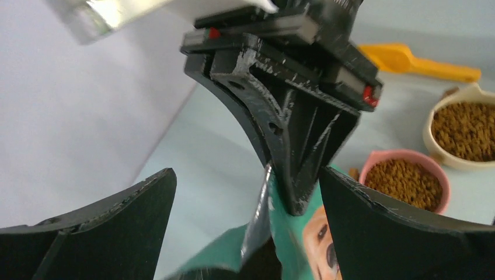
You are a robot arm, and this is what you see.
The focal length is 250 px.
- Euclidean distance to the pink bowl at (x=379, y=156) from fingertips (inches): 14.4
